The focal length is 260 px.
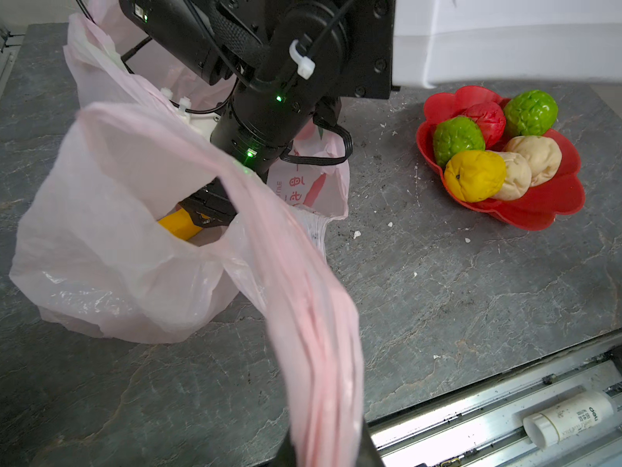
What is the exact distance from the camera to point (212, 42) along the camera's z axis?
153mm

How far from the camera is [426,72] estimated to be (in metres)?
0.122

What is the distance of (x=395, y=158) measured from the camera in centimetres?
41.4

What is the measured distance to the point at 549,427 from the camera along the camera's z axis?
255 millimetres

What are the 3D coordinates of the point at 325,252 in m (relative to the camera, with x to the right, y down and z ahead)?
(0.021, 0.022, 0.345)

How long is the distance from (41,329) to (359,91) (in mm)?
386

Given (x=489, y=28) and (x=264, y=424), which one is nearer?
(x=489, y=28)

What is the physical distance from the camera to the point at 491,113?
37.3cm

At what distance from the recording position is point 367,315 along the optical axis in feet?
1.033

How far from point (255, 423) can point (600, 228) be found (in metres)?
0.550

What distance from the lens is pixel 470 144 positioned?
1.152ft

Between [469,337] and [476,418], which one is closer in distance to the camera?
[476,418]

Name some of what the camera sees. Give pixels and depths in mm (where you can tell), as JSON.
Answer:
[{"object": "yellow ball", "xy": [474, 175], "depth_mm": 315}, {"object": "banana", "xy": [179, 224]}, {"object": "red plate", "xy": [540, 214], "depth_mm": 334}, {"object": "metal rail", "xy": [521, 400], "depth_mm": 285}]

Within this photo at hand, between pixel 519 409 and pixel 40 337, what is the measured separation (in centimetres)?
51.8

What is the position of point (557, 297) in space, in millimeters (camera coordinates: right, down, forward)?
(331, 80, 332)

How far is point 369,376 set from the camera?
0.949 ft

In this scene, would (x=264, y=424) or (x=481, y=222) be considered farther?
(x=481, y=222)

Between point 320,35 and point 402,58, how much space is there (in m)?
0.041
